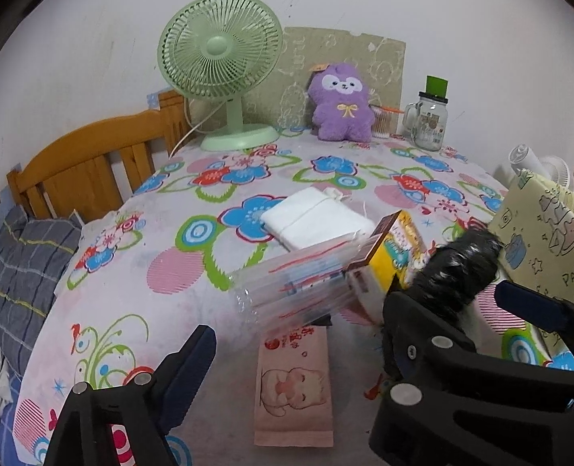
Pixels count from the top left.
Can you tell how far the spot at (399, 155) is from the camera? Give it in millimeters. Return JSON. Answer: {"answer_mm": 444}
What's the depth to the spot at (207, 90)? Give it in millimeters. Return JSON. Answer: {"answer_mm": 372}
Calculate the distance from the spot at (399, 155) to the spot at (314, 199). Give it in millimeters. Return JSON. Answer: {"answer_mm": 318}
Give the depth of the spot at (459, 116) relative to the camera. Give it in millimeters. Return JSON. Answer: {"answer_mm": 563}
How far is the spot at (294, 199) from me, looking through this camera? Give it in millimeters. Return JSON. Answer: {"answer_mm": 234}
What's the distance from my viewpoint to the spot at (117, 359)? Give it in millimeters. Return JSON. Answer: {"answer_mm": 127}
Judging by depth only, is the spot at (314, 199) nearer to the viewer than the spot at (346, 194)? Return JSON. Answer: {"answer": true}
